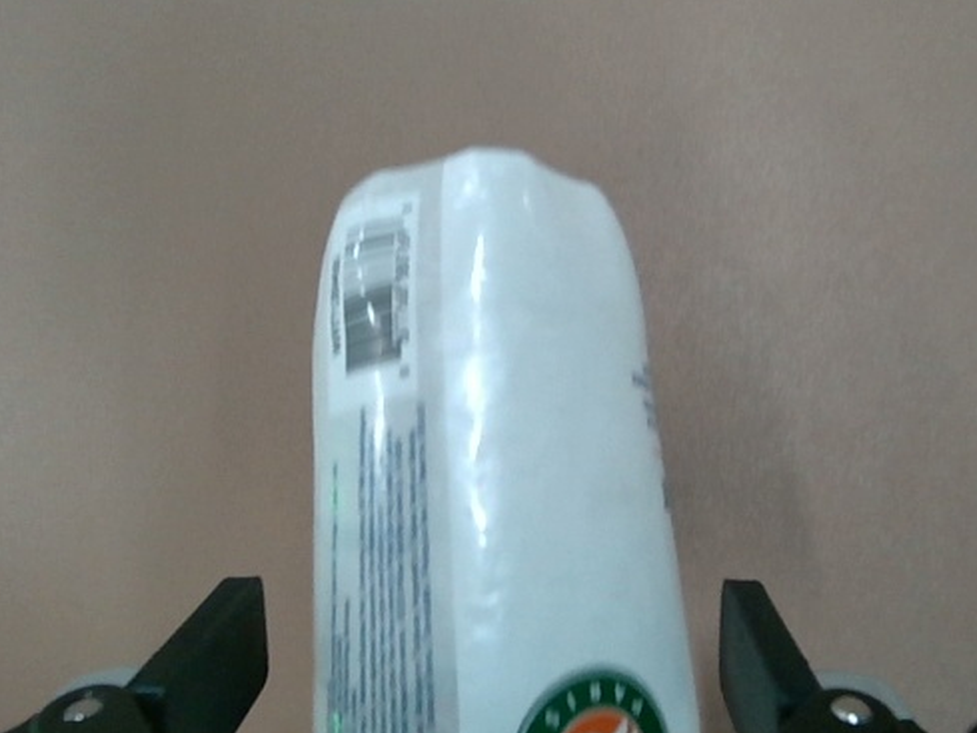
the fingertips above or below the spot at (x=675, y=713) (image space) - above
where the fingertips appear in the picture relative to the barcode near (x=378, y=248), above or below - below
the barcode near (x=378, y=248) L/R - left
